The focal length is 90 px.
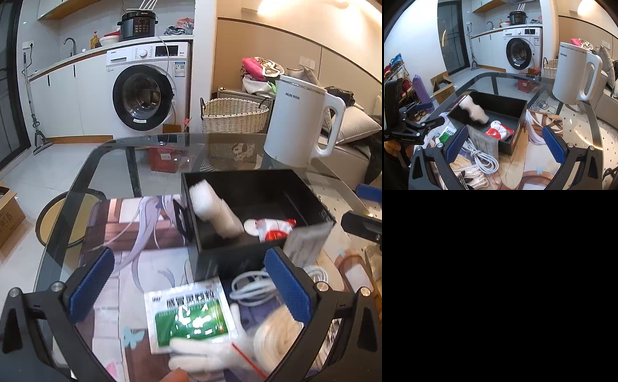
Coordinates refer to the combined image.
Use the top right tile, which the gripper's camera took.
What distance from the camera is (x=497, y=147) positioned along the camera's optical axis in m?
0.140

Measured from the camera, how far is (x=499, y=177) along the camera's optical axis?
138mm

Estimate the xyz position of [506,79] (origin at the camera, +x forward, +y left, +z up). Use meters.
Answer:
(0.586, -0.007, 0.141)

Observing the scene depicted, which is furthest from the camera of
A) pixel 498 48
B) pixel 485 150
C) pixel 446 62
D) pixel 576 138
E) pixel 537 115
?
pixel 446 62

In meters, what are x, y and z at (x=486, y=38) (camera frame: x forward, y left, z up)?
(1.466, 0.379, 1.273)

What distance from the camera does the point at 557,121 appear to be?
23.7 cm

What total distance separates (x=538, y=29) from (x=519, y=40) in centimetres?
28.6

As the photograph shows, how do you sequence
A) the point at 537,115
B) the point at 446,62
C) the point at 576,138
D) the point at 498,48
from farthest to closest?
the point at 446,62 → the point at 498,48 → the point at 576,138 → the point at 537,115

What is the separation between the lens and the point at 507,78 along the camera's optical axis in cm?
57.7

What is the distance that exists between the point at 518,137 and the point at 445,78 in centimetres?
133.0

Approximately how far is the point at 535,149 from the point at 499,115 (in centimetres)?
15.0

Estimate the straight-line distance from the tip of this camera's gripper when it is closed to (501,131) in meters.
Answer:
0.087

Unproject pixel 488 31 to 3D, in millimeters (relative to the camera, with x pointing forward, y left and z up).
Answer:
(1327, 321, 1333)

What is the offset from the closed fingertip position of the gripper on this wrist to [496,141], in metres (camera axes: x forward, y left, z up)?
(0.005, 0.015, -0.028)

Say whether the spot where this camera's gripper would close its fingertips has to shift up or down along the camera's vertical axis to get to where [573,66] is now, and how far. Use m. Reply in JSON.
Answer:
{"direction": "up", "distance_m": 0.148}

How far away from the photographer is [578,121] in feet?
2.241

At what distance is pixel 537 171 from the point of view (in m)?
0.141

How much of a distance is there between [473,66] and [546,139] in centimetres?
243.6

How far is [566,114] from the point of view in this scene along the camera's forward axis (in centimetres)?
78.3

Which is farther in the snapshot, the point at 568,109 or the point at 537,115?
the point at 568,109

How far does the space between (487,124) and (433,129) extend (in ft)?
0.710

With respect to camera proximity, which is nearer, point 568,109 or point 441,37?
point 568,109

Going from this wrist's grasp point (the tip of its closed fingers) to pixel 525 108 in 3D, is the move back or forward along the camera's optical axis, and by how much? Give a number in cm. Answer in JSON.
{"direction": "forward", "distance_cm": 6.5}

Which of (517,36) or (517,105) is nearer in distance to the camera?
(517,105)

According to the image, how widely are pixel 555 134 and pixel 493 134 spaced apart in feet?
0.500

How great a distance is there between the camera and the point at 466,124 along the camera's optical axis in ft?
0.847

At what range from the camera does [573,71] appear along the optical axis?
0.221m
